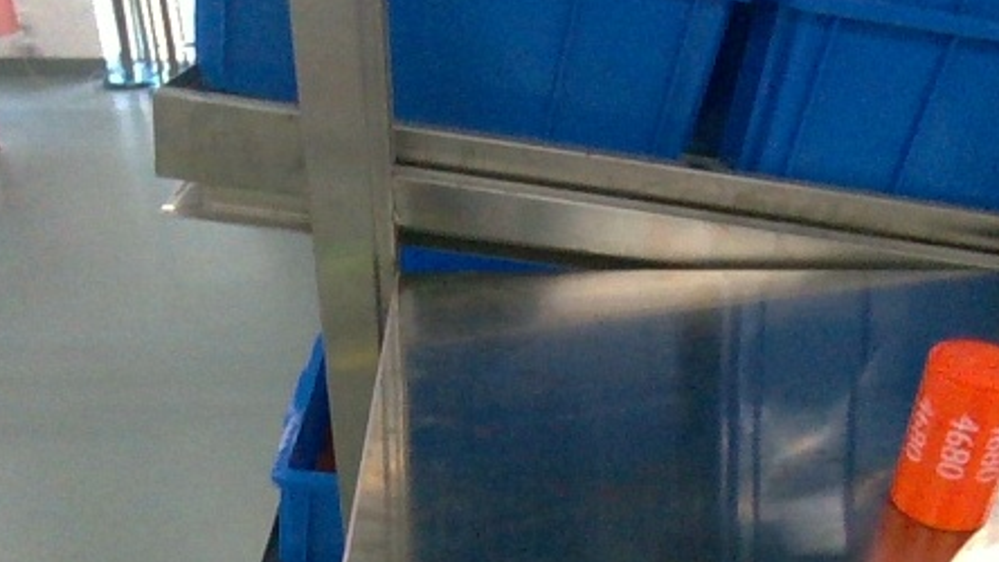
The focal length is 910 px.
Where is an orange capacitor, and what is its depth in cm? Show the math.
Position in the image: (979, 387)
Opposite edges: (931, 524), (991, 345)
Size in pixels = sqrt((991 - 931)**2 + (524 - 345)**2) = 189 px
Physical size ~ 9.1 cm
Depth = focal length * physical size / size in pixels = 910 * 9.1 / 189 = 43.8 cm
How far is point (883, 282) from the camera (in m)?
0.721
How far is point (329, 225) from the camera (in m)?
0.706
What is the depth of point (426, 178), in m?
0.720
